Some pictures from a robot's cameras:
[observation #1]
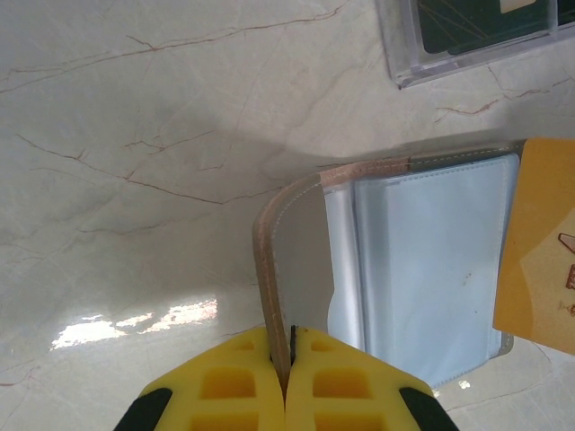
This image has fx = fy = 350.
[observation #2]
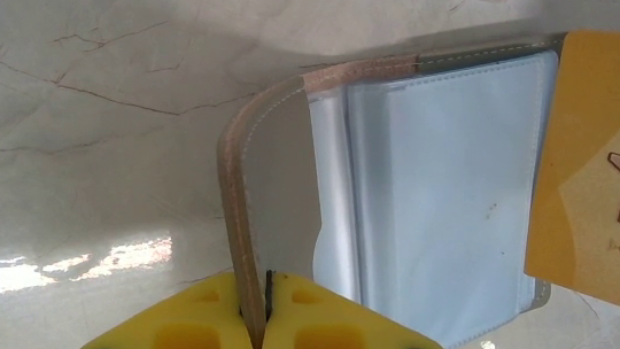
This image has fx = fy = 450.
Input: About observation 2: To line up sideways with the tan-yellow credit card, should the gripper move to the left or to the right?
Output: Right.
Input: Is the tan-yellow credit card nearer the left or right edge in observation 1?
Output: Right.
